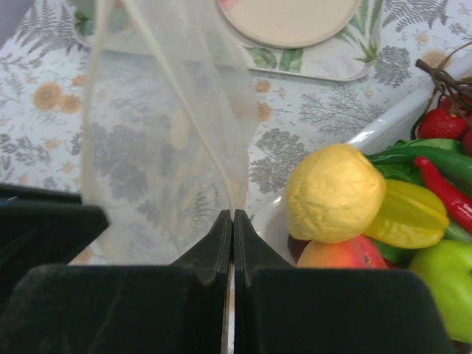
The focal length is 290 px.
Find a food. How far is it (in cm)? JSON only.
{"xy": [335, 188], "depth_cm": 20.2}
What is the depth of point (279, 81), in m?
0.407
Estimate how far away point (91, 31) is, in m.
0.442
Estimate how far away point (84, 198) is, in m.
0.144
